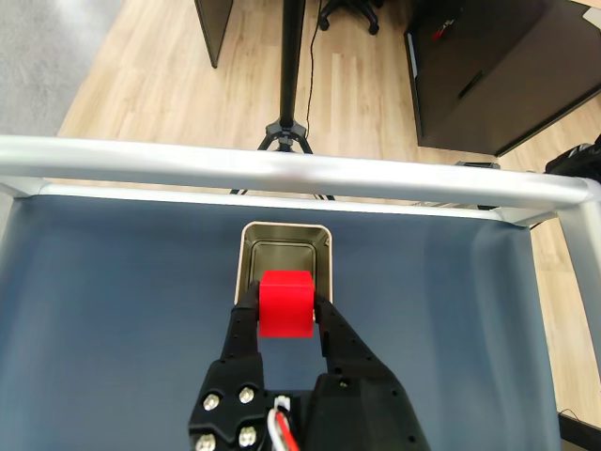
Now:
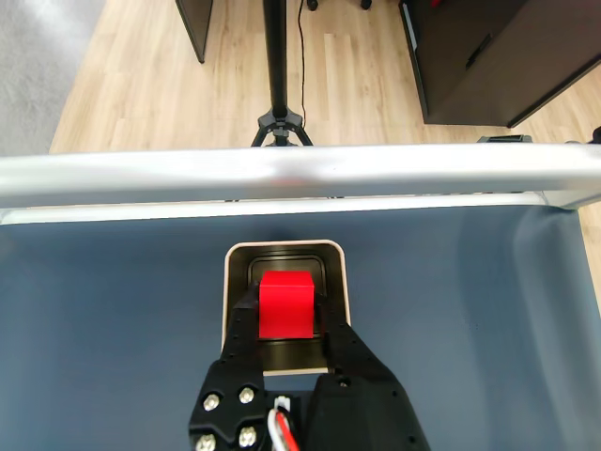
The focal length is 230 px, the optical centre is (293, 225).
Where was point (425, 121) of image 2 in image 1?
[419, 143]
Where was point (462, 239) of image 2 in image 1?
[433, 244]
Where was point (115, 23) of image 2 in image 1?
[134, 21]
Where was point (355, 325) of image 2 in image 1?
[338, 308]
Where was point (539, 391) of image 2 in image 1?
[490, 377]
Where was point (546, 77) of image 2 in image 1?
[530, 113]
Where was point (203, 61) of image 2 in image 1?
[216, 66]
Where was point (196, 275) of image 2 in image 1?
[205, 255]
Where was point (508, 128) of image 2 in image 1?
[495, 156]
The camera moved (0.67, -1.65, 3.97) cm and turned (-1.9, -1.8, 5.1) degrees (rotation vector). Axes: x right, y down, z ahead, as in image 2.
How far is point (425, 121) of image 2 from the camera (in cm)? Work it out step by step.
In image 1: (419, 143)
Lens distortion: small
With the camera's turn undone = (419, 143) rotated by (1.9, 1.8, -5.1) degrees = (422, 121)
Disparity in x = 422 − 425 = -3 px, too small to triangulate
Estimated depth ≈ 95.7 cm
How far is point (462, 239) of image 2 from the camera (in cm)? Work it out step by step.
In image 1: (433, 244)
Lens distortion: small
With the camera's turn undone = (433, 244) rotated by (1.9, 1.8, -5.1) degrees = (444, 224)
Disparity in x = 444 − 462 = -18 px
Pixels from centre = 444 − 293 = 151 px
Depth = (focal length × move right − pixels from centre × move ahead) / disparity = (230 × 0.67 − 151 × 3.97) / (-18) = (154.1 − 599.47) / (-18) = -445.37 / (-18) = 24.7 cm
